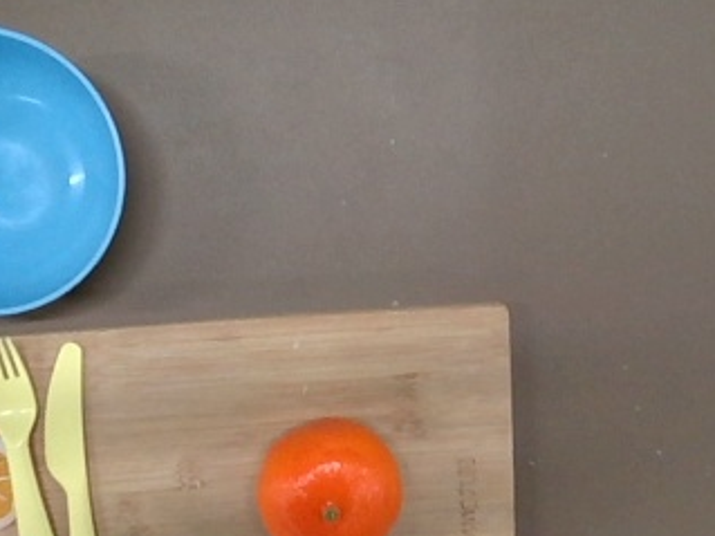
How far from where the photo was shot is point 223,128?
0.469 metres

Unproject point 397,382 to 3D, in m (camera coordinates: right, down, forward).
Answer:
(0.021, 0.062, 0.468)

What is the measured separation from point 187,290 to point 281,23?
149 mm

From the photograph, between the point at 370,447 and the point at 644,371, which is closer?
the point at 370,447

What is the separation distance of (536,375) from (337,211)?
14.4 centimetres

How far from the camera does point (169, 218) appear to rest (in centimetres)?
46.9

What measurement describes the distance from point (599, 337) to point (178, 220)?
0.241 meters

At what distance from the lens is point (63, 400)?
45.2cm

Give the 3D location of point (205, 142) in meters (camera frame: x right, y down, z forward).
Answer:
(-0.082, -0.066, 0.469)

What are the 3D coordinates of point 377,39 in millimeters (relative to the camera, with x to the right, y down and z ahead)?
(10, -119, 473)

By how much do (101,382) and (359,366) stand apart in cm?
13.9

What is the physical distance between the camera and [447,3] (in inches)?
18.71

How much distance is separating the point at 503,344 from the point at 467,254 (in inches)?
2.08

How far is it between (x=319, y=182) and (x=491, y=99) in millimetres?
102

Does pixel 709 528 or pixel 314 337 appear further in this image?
pixel 709 528

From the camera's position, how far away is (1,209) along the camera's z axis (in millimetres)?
452

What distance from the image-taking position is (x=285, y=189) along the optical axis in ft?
1.553

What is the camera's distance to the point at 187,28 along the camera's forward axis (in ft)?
1.526

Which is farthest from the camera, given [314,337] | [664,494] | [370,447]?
[664,494]

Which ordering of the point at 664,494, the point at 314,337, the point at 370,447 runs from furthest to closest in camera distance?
the point at 664,494, the point at 314,337, the point at 370,447

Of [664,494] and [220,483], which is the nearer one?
[220,483]

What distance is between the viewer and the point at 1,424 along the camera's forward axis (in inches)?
17.54

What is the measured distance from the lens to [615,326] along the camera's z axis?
49.1 cm
